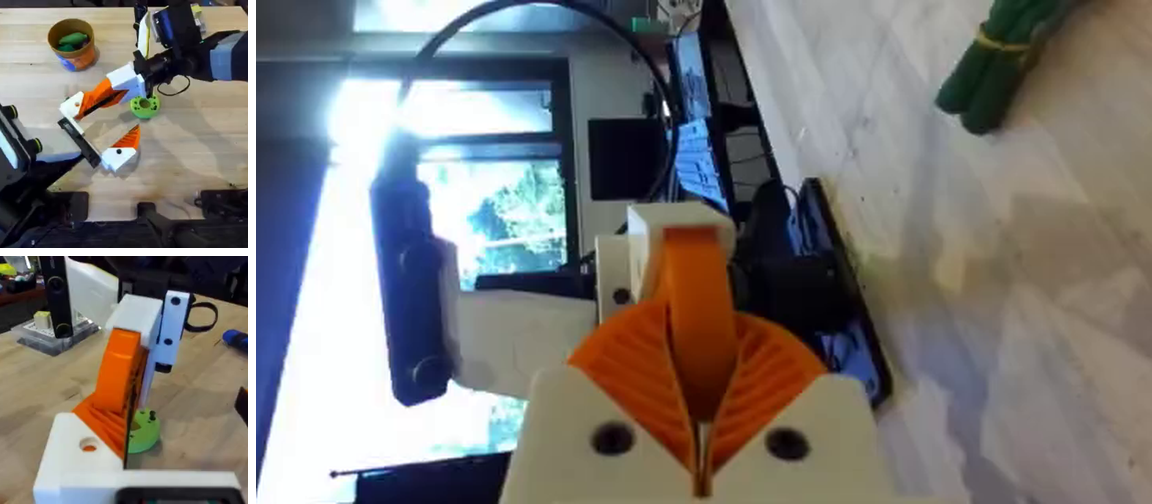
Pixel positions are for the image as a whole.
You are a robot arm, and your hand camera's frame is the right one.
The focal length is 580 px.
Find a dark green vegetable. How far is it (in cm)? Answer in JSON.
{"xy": [992, 72], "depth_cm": 26.2}
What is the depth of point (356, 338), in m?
2.618
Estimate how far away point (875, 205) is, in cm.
42.2
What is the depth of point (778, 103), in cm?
62.9
